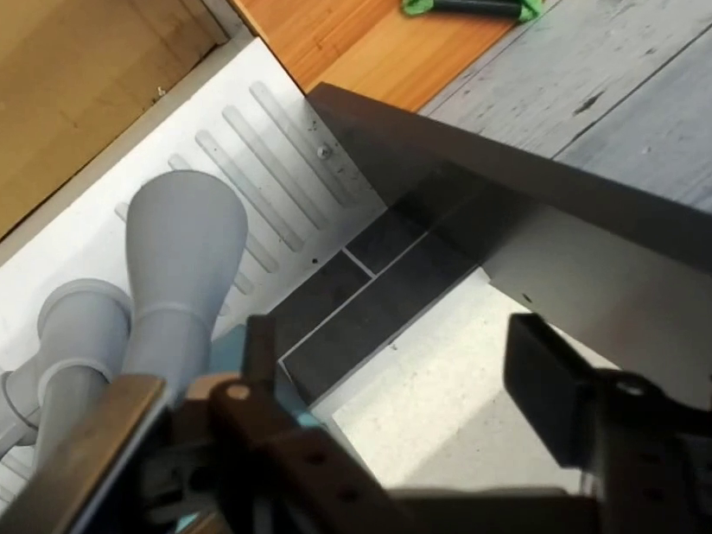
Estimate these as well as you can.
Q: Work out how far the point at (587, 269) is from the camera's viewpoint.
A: 6.6 inches
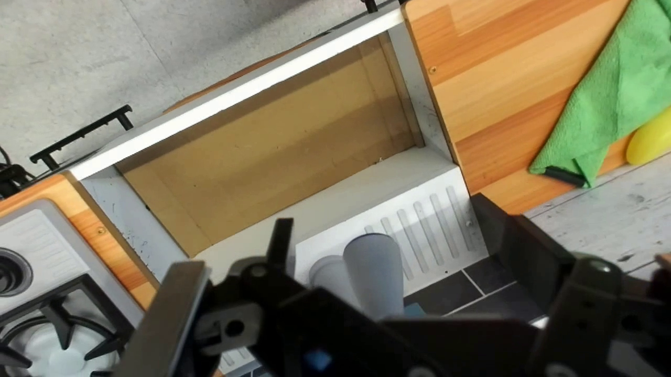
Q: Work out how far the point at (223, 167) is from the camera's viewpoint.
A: 17.0 inches
